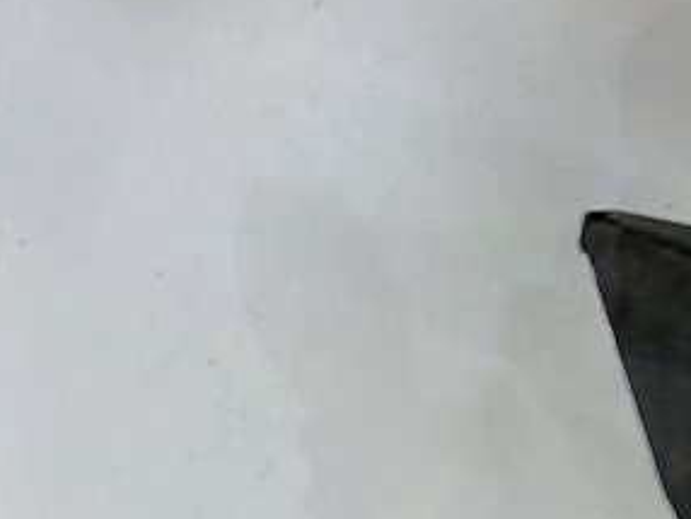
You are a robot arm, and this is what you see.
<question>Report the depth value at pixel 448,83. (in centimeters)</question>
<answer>15.2 centimeters</answer>
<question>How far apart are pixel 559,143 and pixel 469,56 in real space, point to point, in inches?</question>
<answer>1.0 inches</answer>
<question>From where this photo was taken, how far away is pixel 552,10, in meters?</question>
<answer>0.153 meters</answer>
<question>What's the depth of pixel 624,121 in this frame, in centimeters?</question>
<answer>14.6 centimeters</answer>
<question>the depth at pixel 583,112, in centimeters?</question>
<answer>14.7 centimeters</answer>
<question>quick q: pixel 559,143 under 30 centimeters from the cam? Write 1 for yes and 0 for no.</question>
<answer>1</answer>
